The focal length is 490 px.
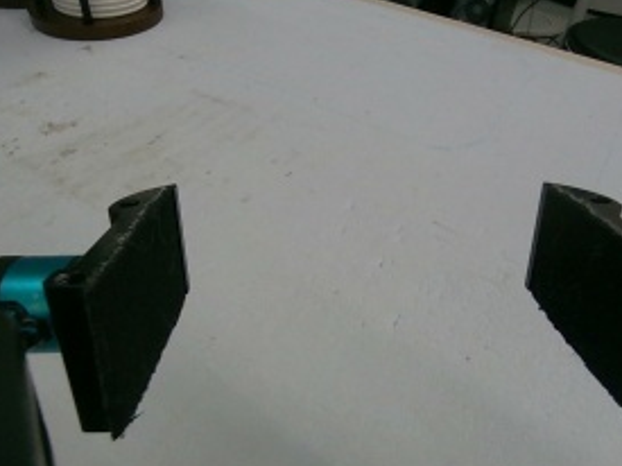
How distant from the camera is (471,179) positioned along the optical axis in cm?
27.8

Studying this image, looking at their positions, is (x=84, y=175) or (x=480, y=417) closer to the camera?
(x=480, y=417)

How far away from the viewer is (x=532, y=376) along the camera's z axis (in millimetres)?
187

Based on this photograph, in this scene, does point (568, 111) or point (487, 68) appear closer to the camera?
point (568, 111)

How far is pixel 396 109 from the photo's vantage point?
1.096 feet

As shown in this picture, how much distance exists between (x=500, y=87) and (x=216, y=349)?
29.4cm

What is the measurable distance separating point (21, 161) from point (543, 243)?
0.271m

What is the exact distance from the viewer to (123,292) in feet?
0.271

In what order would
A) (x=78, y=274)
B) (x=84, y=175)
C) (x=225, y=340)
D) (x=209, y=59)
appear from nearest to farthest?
(x=78, y=274) < (x=225, y=340) < (x=84, y=175) < (x=209, y=59)

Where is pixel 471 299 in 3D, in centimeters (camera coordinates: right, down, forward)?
(7.1, 2.9, 21.4)

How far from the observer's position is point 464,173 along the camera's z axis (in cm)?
28.3

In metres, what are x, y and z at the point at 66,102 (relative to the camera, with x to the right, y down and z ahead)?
(-0.159, -0.084, 0.321)

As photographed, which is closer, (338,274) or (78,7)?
(338,274)

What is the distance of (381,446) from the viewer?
165 millimetres

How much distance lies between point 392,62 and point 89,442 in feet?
1.104

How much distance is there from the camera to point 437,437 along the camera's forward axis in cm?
16.8

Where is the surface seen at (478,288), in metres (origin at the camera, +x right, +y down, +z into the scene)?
(0.075, 0.025, 0.219)

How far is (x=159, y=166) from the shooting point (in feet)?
0.903

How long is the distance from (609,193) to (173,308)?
0.263m

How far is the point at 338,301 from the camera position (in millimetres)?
210

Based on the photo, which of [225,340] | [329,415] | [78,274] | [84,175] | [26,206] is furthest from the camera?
[84,175]

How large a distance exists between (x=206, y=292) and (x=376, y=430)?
0.090 meters

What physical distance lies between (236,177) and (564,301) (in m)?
0.199
